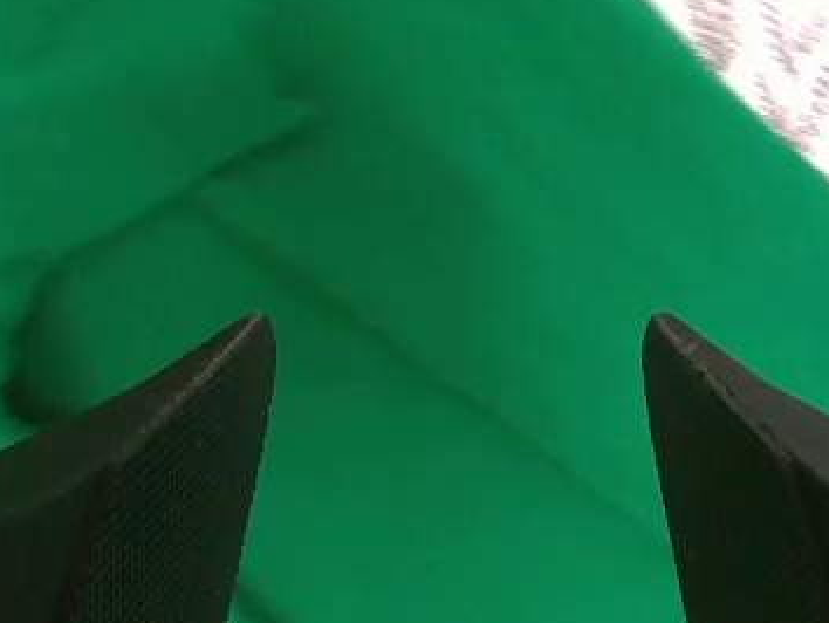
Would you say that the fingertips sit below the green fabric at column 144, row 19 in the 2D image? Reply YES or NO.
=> YES
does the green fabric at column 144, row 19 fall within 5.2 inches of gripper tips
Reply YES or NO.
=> YES
